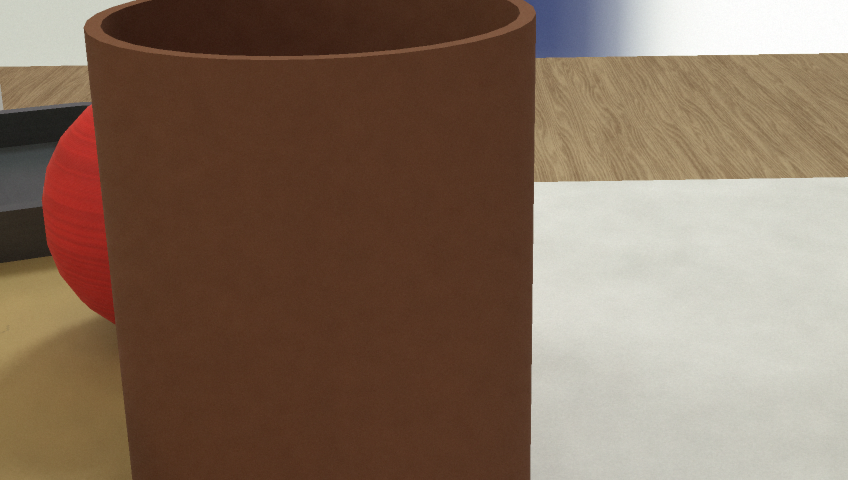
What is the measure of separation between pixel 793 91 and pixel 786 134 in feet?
1.829

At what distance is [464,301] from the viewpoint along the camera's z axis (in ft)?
0.765

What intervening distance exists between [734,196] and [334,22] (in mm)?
255

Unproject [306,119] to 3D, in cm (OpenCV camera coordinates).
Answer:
(-1.9, -2.0, 21.1)

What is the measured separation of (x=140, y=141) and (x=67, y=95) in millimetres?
4367

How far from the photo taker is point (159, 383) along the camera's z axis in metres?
0.240

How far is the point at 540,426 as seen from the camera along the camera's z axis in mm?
326

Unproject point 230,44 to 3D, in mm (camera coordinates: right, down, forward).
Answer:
(-43, -43, 283)

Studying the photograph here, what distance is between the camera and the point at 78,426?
0.327 meters

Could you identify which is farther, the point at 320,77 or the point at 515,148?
the point at 515,148

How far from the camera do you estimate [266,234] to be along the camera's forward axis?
8.58 inches

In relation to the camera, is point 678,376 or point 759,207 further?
point 759,207

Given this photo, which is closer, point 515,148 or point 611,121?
point 515,148

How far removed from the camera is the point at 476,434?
24.4 cm

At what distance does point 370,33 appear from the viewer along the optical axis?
0.288 metres

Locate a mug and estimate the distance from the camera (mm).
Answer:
(320, 235), 218 mm

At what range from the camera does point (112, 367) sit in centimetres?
36.0
